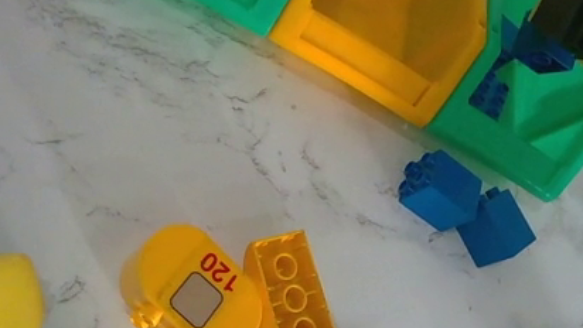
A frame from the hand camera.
Input: Would it be a mistake to say the small blue square brick at pixel [501, 231] is bigger than the yellow-orange bin at pixel [385, 12]?
Output: Yes.
Input: Should a person facing the camera turn left to look at the small blue square brick at pixel [501, 231]?
Output: Yes.
Input: From the viewpoint of someone looking back toward the camera, is the small blue square brick at pixel [501, 231] on their right or left?
Output: Left.
